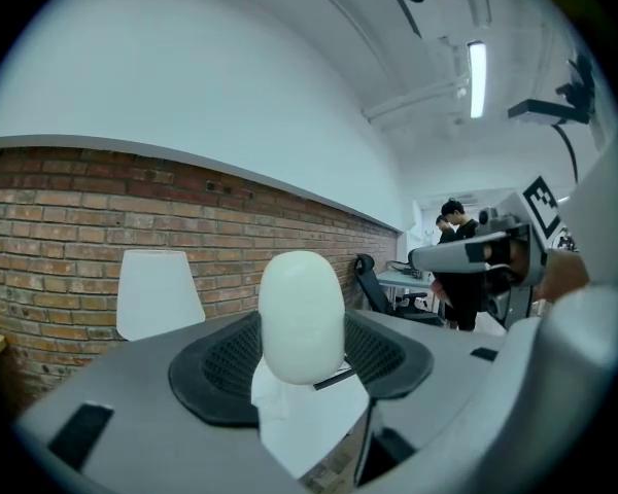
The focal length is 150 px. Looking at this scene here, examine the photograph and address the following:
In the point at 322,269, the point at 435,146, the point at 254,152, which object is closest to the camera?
the point at 322,269

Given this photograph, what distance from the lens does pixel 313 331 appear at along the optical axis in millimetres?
88

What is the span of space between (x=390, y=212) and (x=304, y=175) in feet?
5.713

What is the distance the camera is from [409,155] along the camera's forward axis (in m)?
2.672

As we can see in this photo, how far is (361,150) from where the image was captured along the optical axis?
1347 millimetres

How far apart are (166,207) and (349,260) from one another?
51.88 inches

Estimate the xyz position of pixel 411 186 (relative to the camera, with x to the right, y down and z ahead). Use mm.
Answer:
(2120, -1225, 2758)

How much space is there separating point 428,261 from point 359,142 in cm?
165.6

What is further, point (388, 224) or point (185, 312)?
point (388, 224)

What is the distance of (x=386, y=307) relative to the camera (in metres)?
1.293

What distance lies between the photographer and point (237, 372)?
67 millimetres

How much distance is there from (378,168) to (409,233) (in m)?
1.791

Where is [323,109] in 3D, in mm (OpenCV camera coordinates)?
(119, -1015, 913)

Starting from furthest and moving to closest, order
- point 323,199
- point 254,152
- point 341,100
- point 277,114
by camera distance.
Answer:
1. point 341,100
2. point 323,199
3. point 277,114
4. point 254,152

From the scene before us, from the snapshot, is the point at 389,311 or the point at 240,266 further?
the point at 389,311

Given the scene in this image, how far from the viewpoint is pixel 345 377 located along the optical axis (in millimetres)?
363

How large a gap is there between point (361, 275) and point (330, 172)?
81.4cm

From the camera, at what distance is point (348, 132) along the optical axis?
117.8 centimetres

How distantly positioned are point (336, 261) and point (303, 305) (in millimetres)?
1145

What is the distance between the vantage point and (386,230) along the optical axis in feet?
7.635

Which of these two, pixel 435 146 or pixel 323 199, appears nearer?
pixel 323 199

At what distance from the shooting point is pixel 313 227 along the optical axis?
101.5 centimetres

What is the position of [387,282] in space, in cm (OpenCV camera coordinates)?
(87.8, 40.0, 162.0)
